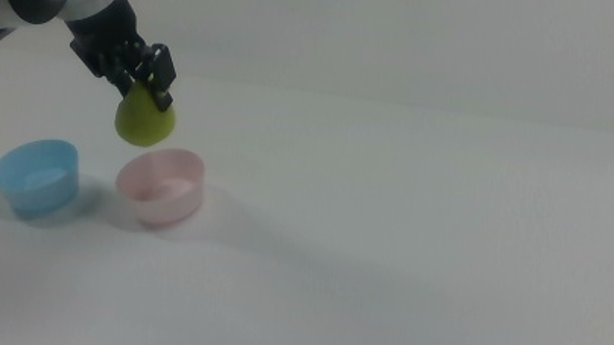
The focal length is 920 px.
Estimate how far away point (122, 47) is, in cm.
107.6
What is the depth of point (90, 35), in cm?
104.2
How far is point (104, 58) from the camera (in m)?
1.100
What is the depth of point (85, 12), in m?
1.010
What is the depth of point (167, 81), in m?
1.104
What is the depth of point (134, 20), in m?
1.071
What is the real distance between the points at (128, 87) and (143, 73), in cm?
7.8
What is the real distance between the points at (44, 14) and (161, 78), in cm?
20.8
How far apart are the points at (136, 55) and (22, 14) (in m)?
0.204
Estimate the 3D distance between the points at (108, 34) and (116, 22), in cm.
1.6
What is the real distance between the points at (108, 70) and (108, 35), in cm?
8.9
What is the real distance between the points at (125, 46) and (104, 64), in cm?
6.2
